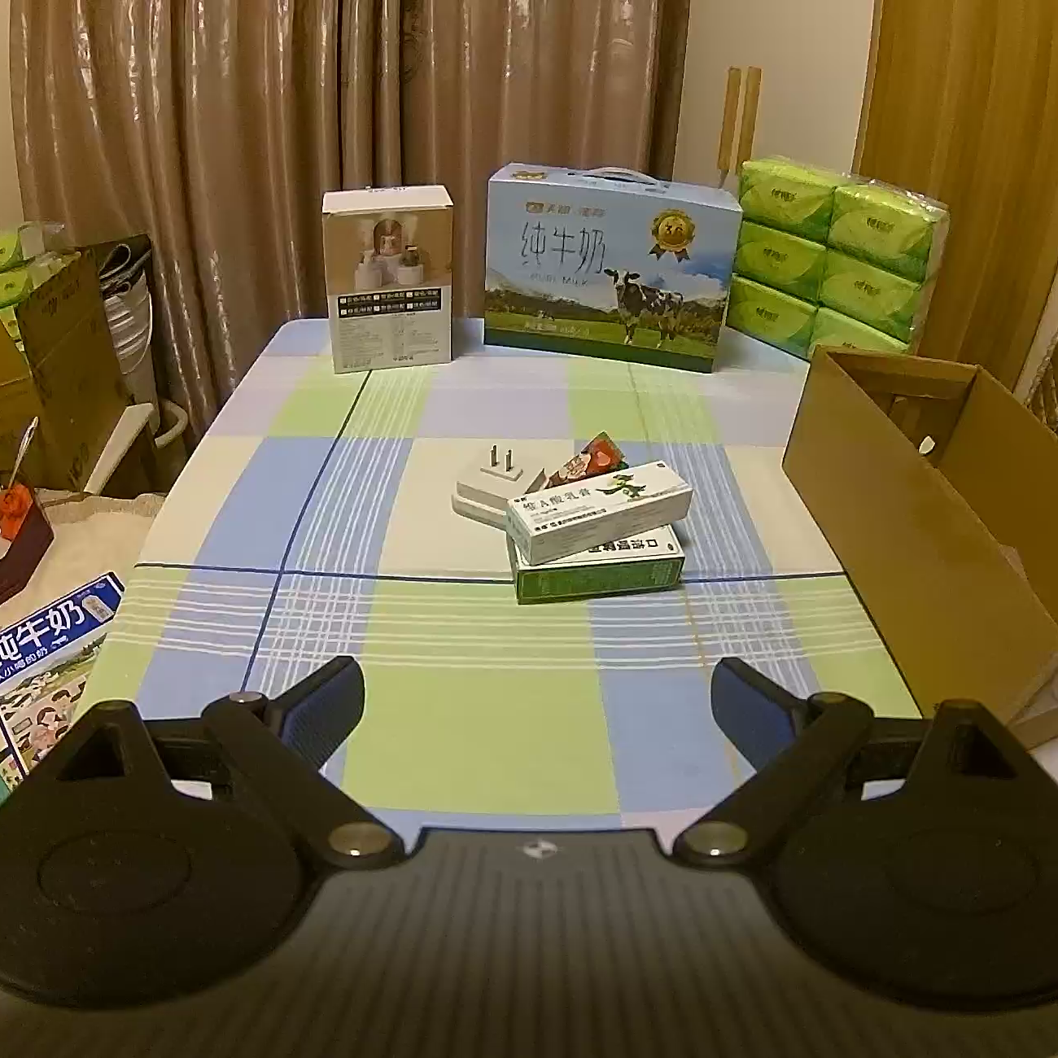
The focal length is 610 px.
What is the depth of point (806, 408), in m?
0.488
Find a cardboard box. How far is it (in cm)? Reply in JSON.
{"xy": [920, 521], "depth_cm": 34.0}
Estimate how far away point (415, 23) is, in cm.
103.7
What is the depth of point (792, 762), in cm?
7.6
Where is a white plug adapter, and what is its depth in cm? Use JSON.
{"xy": [491, 483], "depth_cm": 45.6}
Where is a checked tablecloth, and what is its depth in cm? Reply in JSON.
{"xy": [473, 708], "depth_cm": 33.7}
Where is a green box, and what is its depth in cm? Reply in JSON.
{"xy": [596, 574], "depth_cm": 39.9}
